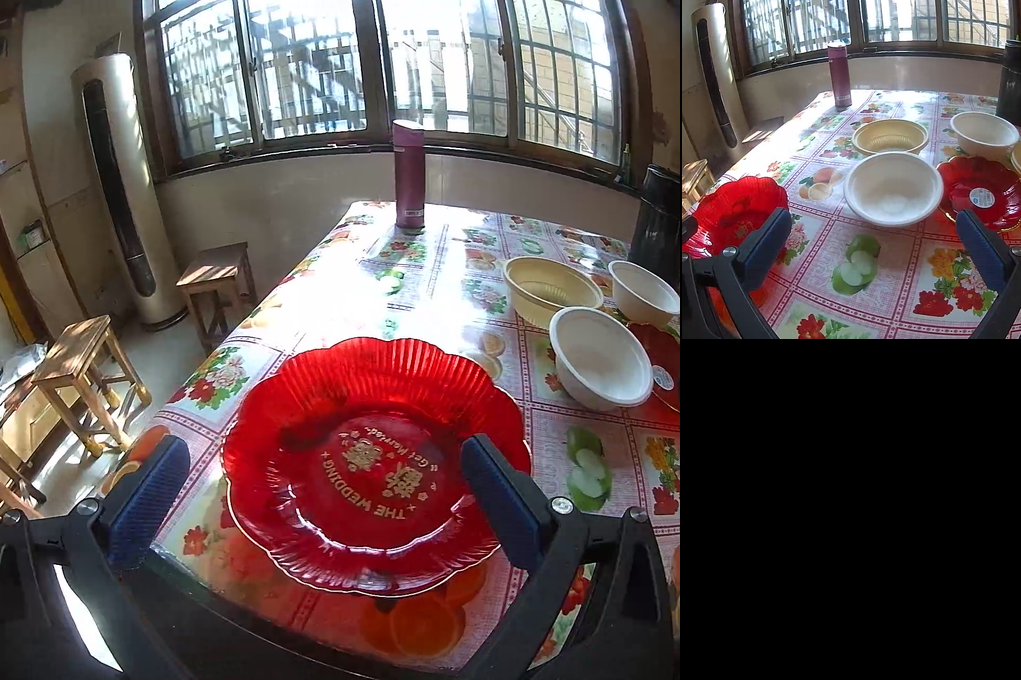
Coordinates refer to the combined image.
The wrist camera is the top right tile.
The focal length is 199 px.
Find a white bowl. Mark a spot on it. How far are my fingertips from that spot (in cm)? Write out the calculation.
Where the fingertips would meet: pixel (874, 206), depth: about 12.9 cm
White bowl: pixel (893, 188), depth: about 31.3 cm
Ahead = object depth - fingertip depth = 31.3 - 12.9 = 18.4 cm
Right of the fingertips: about 3.3 cm
Down from the fingertips: about 2.2 cm
Distance = sqrt(ahead^2 + right^2 + down^2) = sqrt(18.4^2 + 3.3^2 + 2.2^2) = 18.8 cm
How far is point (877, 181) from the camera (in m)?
0.308
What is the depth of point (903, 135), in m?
0.431
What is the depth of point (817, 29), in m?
1.385
